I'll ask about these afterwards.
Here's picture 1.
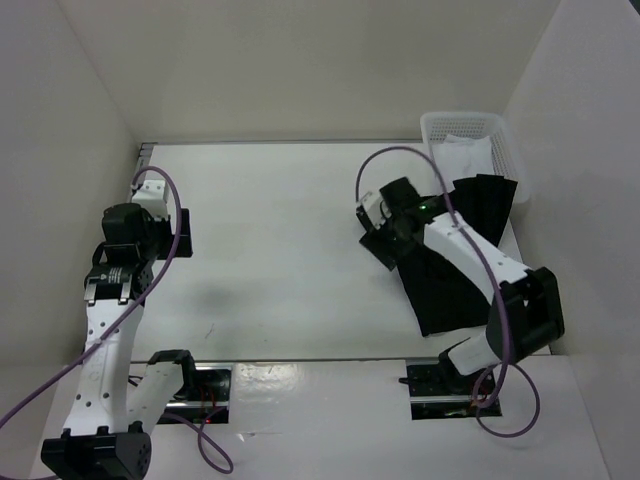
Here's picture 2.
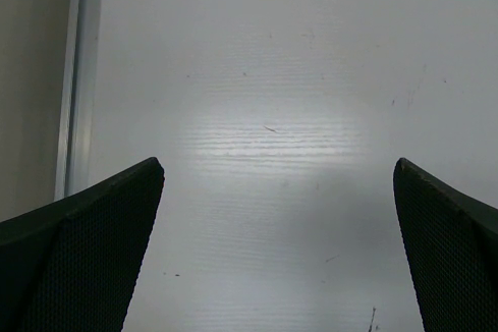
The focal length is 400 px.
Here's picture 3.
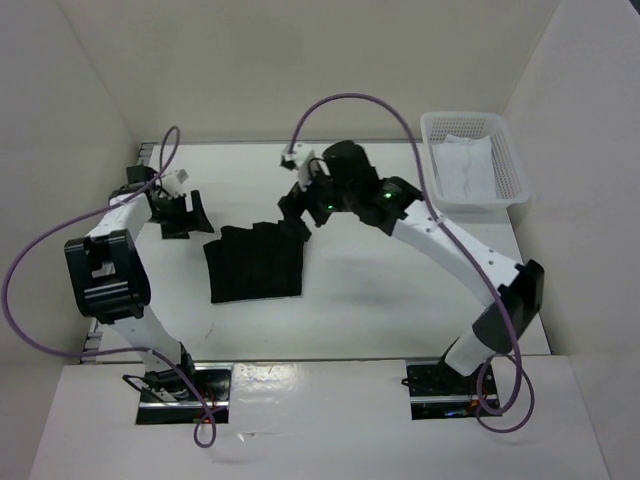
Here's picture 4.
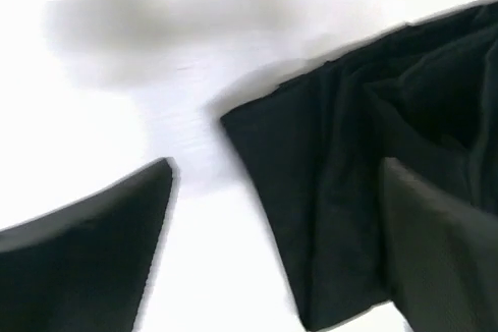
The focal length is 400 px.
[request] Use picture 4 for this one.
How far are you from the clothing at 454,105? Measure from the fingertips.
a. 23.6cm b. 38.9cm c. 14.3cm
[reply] c
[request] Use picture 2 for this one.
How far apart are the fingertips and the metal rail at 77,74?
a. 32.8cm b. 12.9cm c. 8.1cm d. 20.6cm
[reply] a
